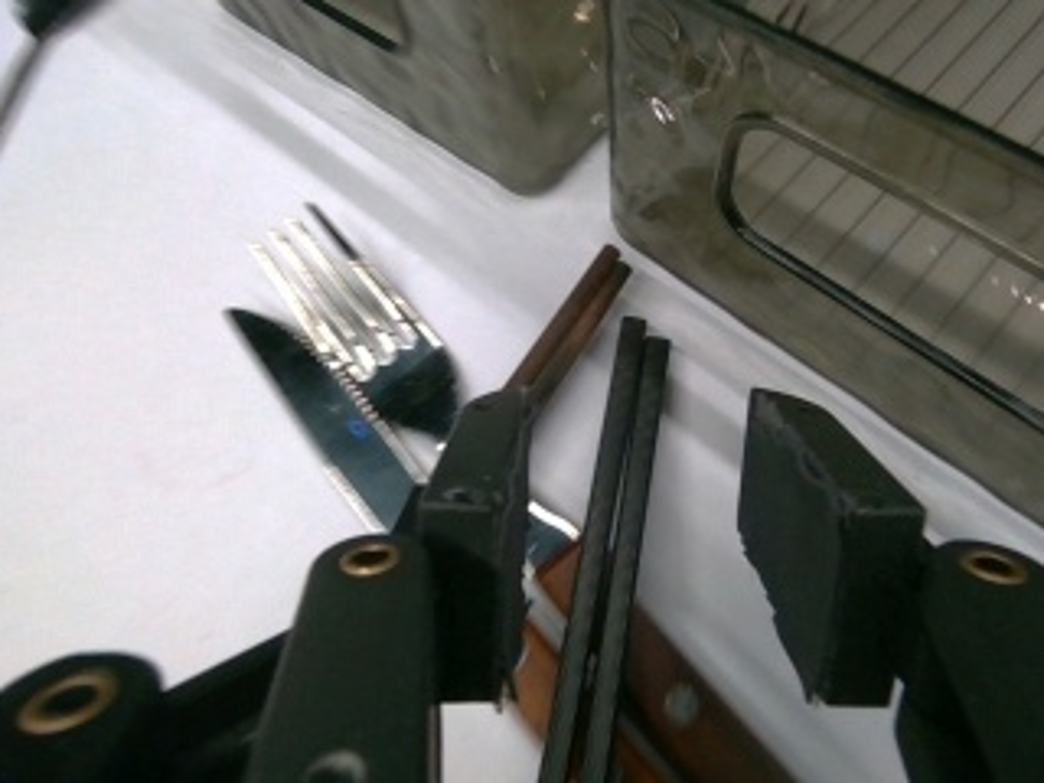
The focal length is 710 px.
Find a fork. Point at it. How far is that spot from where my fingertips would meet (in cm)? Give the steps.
Where the fingertips would meet: at (622, 433), depth: about 11.2 cm
Fork: at (373, 337), depth: about 17.7 cm
Forward = object depth - fingertip depth = 17.7 - 11.2 = 6.5 cm
Right of the fingertips: about -5.7 cm
Down from the fingertips: about -2.0 cm
Total distance = sqrt(forward^2 + right^2 + down^2) = sqrt(6.5^2 + (-5.7)^2 + (-2.0)^2) = 8.9 cm
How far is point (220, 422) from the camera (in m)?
0.172
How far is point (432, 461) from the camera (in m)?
0.162
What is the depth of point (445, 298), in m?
0.182
